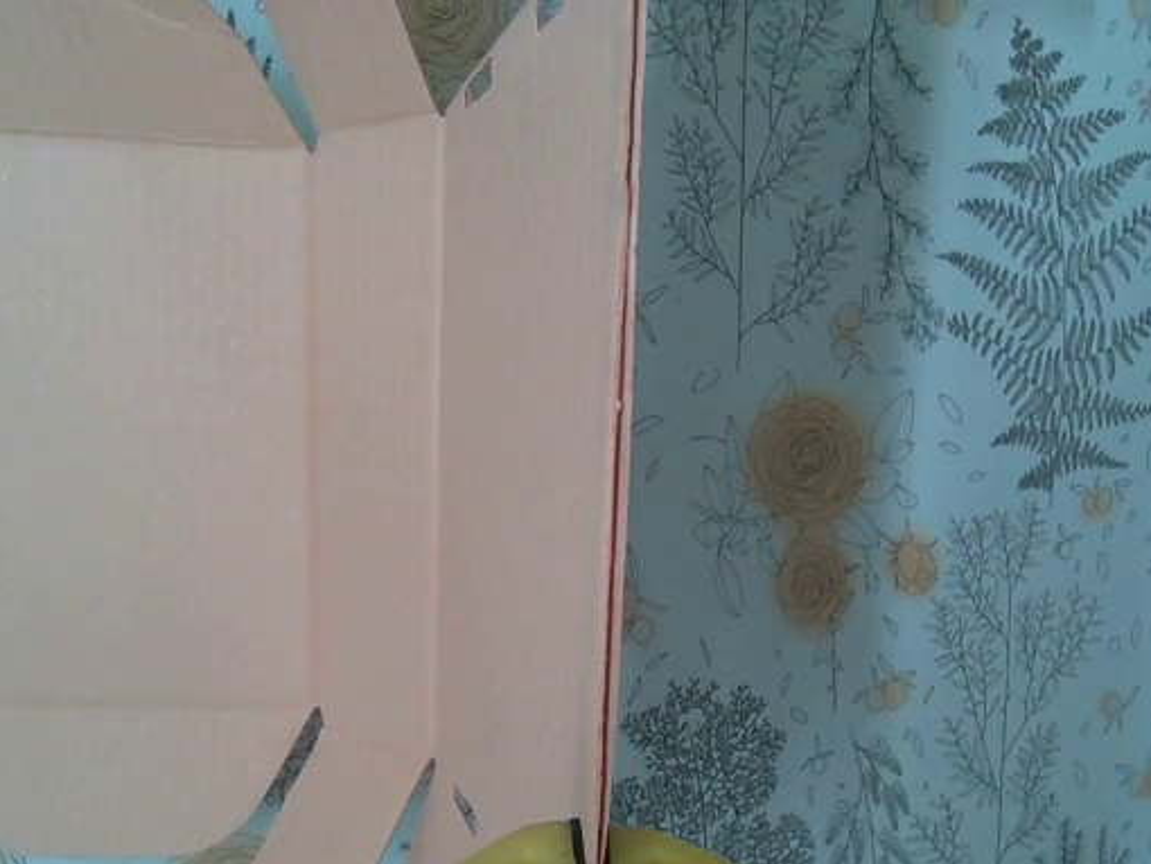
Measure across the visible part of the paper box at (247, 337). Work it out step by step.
Real span ≈ 18.3 cm
Endpoints: (247, 53), (247, 815)
Span in pixels = 815 − 53 = 762 px
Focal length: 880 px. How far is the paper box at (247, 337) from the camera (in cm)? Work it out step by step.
Depth = focal length × real span ÷ span in pixels = 880 × 18.3 ÷ 762 = 21.1 cm
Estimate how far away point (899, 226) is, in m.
0.289
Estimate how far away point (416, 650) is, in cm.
21.0
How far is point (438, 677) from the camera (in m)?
0.202
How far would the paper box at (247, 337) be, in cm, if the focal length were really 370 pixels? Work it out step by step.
Depth = focal length × real span ÷ span in pixels = 370 × 18.3 ÷ 762 = 8.9 cm
